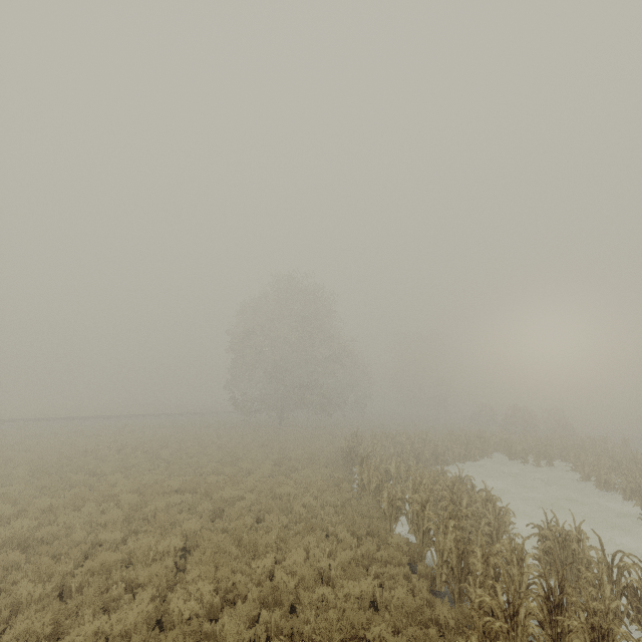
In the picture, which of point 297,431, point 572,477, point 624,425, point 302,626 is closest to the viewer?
point 302,626

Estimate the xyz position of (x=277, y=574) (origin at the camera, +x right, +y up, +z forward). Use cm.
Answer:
(-98, -569, 721)

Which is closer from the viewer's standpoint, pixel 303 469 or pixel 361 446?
pixel 303 469

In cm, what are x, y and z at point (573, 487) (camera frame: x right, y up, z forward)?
(1573, -1035, 2002)

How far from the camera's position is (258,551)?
336 inches

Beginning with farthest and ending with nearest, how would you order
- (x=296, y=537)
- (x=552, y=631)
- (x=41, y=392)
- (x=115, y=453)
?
(x=41, y=392) → (x=115, y=453) → (x=296, y=537) → (x=552, y=631)

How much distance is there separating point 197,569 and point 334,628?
3.56m

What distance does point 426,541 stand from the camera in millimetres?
9281

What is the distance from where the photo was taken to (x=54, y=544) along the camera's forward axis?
28.3 feet

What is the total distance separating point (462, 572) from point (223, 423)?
31.4 m

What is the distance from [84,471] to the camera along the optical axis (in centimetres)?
1532

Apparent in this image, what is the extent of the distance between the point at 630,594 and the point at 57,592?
12.2m

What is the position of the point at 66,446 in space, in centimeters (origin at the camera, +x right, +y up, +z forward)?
(-1678, -831, 2119)

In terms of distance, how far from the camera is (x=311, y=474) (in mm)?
16219

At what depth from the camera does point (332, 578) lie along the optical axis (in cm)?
773

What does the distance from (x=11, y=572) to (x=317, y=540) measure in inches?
295

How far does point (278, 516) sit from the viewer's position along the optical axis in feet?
36.0

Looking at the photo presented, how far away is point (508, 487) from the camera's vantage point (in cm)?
1942

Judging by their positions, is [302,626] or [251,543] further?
[251,543]

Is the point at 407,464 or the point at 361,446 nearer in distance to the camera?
the point at 407,464
